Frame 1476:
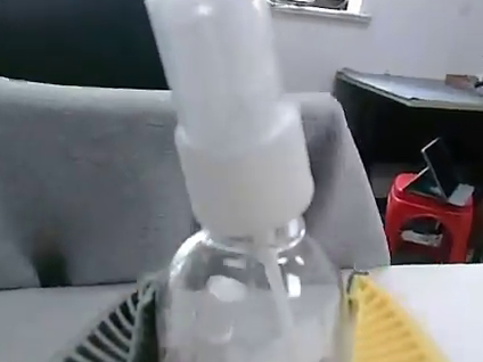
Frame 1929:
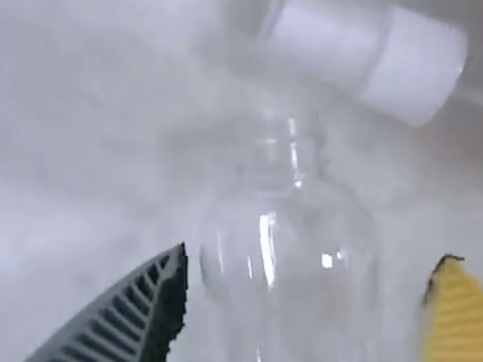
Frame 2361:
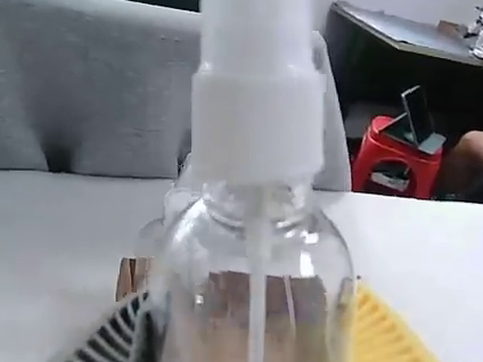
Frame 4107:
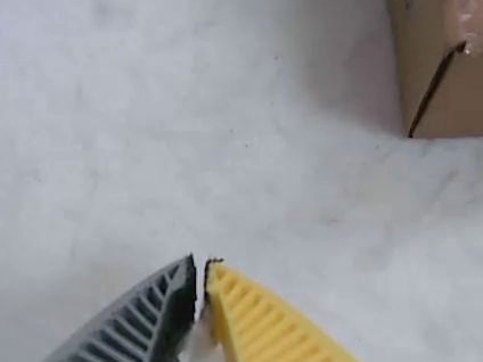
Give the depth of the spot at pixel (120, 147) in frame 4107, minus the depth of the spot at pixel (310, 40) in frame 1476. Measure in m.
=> -2.0
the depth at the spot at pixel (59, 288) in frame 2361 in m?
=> 0.4
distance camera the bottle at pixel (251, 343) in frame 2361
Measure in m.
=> 0.1
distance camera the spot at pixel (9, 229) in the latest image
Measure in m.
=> 0.2
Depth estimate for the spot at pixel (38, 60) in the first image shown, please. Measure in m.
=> 0.7
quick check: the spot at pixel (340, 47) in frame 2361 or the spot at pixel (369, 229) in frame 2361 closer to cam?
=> spot at pixel (369, 229) in frame 2361
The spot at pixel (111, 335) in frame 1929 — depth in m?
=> 0.1
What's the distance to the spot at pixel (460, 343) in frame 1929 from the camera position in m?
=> 0.1
